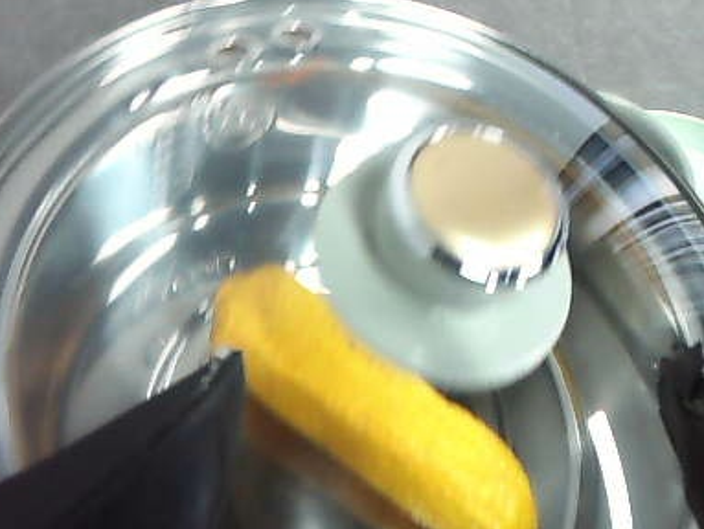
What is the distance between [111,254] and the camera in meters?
0.28

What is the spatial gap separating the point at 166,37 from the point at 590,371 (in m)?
0.20

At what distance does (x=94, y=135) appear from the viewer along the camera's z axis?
0.853 feet

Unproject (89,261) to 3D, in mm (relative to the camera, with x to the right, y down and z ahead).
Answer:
(-80, -1, 271)

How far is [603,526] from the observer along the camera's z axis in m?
0.31

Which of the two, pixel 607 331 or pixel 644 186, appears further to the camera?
pixel 607 331

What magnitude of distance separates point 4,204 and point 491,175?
0.432ft

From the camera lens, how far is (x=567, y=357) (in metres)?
0.34

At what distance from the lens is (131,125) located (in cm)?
26.9

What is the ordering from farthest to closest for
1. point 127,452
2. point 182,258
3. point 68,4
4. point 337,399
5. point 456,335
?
point 68,4
point 182,258
point 337,399
point 456,335
point 127,452

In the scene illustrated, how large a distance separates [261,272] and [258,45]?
0.08m

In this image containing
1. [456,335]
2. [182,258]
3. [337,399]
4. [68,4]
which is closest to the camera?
[456,335]

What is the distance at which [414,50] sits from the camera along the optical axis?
0.31 m

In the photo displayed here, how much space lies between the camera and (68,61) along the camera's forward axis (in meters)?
0.26

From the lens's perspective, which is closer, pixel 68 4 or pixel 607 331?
pixel 607 331

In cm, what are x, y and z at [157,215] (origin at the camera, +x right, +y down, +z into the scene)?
(-6.6, -1.7, 29.5)

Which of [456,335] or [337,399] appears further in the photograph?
[337,399]

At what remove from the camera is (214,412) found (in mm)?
120

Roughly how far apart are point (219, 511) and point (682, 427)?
6.9 centimetres

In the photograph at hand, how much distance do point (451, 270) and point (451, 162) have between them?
0.098 ft

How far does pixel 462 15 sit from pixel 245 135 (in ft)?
0.90

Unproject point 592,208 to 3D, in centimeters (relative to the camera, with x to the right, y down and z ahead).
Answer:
(9.2, -2.1, 31.3)

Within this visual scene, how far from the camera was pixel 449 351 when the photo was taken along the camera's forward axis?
20.2cm
